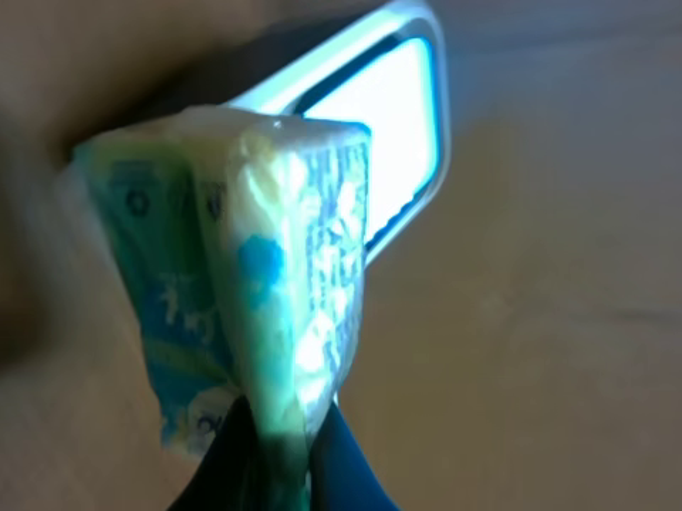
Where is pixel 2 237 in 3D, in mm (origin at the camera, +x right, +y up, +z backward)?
(-101, 5, -127)

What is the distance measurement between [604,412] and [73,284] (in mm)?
293

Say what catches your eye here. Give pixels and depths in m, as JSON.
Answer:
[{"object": "packet", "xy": [253, 284], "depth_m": 0.066}]

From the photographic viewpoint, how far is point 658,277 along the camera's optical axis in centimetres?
23.6

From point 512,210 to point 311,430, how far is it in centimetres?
19.3

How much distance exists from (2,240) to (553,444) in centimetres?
32.7

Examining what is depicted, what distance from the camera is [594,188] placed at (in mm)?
223

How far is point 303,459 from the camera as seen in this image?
75mm

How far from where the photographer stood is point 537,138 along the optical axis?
21.9cm

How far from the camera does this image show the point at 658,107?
200 mm

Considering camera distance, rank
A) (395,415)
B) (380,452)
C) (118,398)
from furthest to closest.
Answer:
1. (380,452)
2. (395,415)
3. (118,398)

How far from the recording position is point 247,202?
0.205 feet

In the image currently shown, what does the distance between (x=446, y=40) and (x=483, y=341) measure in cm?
17.1

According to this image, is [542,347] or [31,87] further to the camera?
[542,347]

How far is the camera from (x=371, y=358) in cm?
32.2

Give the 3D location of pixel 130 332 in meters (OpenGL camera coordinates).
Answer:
(-0.081, -0.030, -0.170)

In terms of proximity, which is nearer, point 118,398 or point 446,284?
point 118,398

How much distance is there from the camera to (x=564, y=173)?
22.4 centimetres
